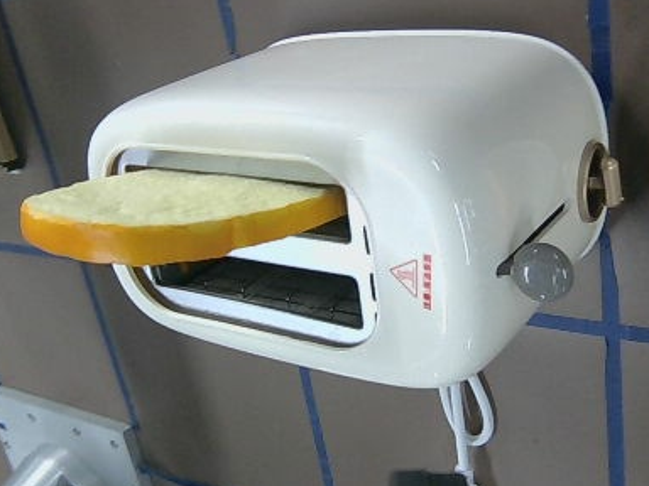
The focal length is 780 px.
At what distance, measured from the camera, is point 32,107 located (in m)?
0.687

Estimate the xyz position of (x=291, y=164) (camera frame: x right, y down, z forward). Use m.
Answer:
(-0.014, -0.033, 0.328)

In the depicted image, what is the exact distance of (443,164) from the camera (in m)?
0.290

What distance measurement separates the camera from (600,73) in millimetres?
395

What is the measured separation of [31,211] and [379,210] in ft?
0.449

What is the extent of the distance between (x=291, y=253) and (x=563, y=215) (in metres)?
0.126

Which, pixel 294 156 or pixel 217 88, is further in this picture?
pixel 217 88

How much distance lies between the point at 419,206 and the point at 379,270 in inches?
1.47

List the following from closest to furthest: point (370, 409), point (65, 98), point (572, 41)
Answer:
point (572, 41), point (370, 409), point (65, 98)

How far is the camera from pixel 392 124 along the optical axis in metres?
0.298

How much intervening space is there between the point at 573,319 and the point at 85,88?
16.50 inches

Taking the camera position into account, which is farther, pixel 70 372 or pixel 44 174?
pixel 70 372

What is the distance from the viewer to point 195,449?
0.764 m

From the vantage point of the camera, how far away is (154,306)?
0.417m

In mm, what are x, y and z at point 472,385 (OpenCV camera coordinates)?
(100, 97, 523)

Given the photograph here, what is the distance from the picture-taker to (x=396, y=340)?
12.90 inches

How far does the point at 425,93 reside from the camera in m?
0.317

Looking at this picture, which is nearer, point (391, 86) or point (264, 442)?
point (391, 86)

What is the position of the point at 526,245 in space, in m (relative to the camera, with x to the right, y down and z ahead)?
(0.079, 0.001, 0.300)

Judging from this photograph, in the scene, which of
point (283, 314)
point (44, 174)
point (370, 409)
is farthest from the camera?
point (44, 174)

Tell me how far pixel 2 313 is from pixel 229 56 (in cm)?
48.5

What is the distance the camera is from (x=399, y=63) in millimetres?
373

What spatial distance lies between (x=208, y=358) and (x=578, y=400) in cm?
33.4
